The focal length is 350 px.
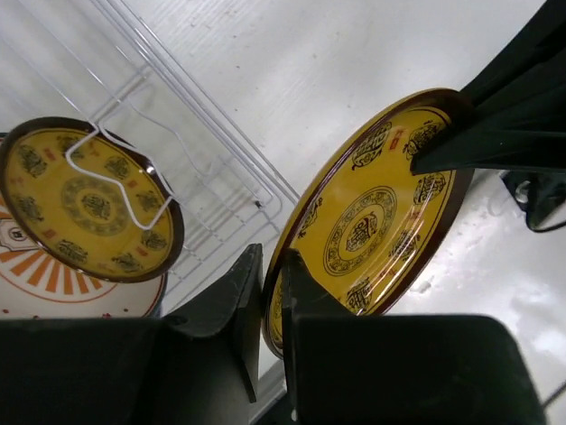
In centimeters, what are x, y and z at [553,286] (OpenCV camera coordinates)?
(43.7, 11.9, 55.9)

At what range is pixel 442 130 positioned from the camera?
175 millimetres

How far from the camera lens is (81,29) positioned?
30.7cm

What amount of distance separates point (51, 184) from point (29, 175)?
0.051ft

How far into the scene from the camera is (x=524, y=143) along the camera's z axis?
17.2cm

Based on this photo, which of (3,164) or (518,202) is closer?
(3,164)

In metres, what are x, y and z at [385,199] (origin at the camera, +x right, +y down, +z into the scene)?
(0.056, -0.007, 0.191)

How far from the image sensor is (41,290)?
240 mm

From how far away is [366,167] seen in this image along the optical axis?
0.537 feet

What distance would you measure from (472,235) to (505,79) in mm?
374

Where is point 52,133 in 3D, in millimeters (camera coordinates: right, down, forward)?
(-183, -63, 280)

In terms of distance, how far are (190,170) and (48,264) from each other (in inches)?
6.24

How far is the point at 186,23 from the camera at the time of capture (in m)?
0.325

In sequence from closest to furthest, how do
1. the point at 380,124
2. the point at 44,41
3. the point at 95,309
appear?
the point at 380,124 < the point at 95,309 < the point at 44,41

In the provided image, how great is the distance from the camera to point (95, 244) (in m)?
0.267

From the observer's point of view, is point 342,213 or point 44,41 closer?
point 342,213

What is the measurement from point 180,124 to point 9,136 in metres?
0.144

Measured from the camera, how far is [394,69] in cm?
38.6

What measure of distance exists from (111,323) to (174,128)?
343 millimetres

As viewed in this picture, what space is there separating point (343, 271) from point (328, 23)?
274 millimetres

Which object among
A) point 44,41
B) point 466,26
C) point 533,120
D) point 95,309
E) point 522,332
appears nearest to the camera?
point 533,120

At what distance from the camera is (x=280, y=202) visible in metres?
0.402

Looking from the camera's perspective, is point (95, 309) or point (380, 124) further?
point (95, 309)
